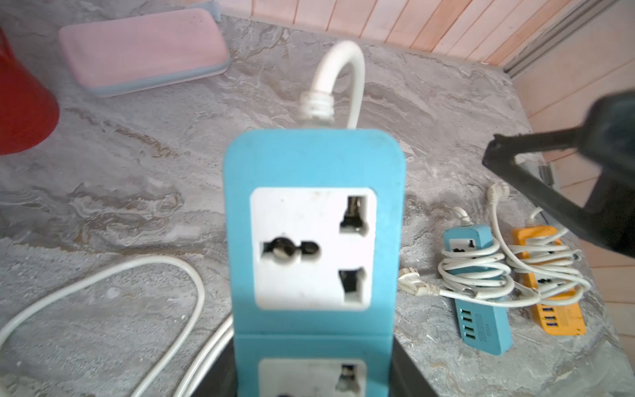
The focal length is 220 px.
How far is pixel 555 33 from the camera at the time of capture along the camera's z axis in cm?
51.4

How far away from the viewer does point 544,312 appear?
350mm

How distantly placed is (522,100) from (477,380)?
0.646 metres

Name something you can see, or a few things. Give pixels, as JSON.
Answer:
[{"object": "white cord", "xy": [343, 61]}]

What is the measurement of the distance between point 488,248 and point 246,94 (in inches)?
14.95

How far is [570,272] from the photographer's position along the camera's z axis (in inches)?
12.77

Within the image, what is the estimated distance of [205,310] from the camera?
0.237 meters

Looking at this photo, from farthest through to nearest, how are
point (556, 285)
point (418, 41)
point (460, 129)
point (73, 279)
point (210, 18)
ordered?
point (418, 41) > point (460, 129) > point (556, 285) > point (210, 18) > point (73, 279)

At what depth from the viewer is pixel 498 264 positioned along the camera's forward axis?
0.277 m

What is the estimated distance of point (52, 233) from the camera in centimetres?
21.6

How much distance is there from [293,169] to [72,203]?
0.291 meters

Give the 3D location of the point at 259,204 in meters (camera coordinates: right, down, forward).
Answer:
(-0.015, 0.000, 0.062)

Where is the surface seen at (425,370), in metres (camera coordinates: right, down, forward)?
(0.150, 0.206, 0.292)

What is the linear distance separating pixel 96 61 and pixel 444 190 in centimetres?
50.1

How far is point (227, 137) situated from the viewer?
295 millimetres

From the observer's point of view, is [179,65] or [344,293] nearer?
[344,293]

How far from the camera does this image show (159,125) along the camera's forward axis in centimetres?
27.2

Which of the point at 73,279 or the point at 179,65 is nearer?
the point at 73,279
